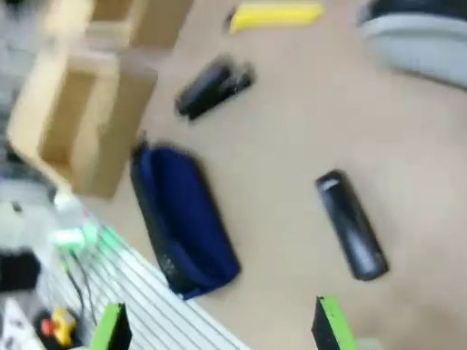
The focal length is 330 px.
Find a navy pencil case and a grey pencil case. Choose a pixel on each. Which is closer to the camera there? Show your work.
Navy pencil case: pixel (183, 223), depth ≈ 40.7 cm
Grey pencil case: pixel (432, 45), depth ≈ 22.9 cm
Comparison: 22.9 < 40.7
Closer: grey pencil case
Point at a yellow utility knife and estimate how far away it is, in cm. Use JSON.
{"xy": [274, 15], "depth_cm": 38.3}
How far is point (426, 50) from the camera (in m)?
0.240
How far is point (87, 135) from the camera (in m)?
0.640
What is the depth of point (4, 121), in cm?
194.2
